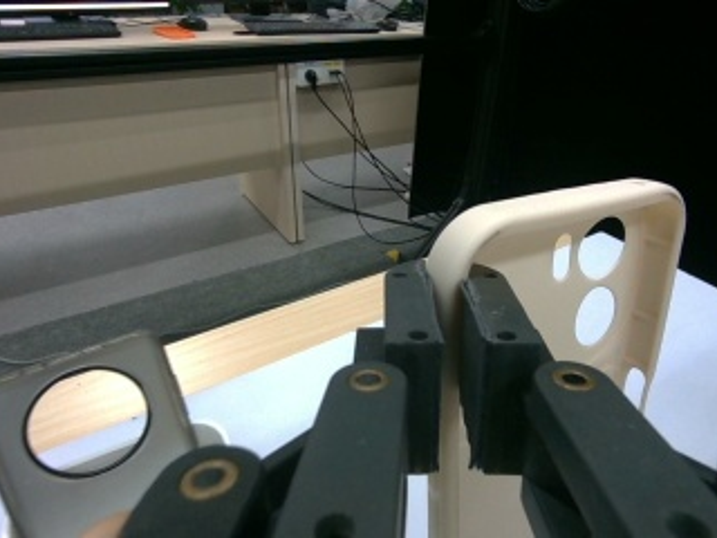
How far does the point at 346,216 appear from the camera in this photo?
7.012ft

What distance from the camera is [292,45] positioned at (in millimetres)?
1119

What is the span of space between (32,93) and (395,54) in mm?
949

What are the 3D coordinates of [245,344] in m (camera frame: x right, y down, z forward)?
(-0.112, 0.075, 0.500)

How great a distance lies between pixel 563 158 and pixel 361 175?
124.2 centimetres

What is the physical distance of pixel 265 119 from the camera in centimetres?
164.4

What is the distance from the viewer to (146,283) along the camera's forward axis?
5.730 ft

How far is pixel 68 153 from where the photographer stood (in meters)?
1.443

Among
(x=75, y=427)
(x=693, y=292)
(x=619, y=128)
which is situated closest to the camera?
(x=75, y=427)

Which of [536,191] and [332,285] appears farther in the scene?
[332,285]

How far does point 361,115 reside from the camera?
1.762 meters

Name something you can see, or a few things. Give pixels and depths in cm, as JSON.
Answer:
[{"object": "grey case", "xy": [84, 438], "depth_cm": 38.2}]

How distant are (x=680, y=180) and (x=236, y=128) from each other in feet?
4.219

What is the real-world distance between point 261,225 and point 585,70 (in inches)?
53.93

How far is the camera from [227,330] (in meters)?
0.518

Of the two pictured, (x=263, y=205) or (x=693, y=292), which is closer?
(x=693, y=292)

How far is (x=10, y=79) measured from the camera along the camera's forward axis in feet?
2.901

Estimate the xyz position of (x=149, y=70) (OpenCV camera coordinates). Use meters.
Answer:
(-0.409, -0.390, 0.989)
